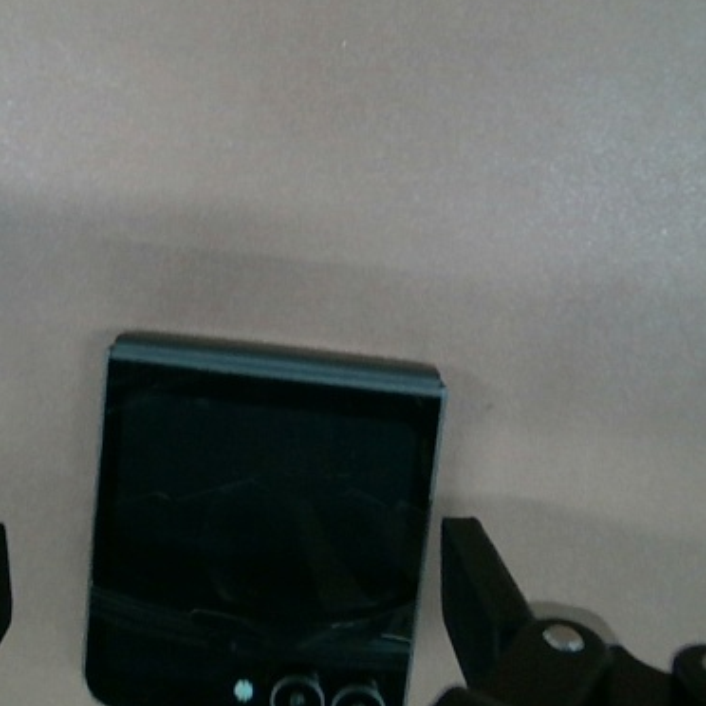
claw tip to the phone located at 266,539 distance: 1.2 cm.
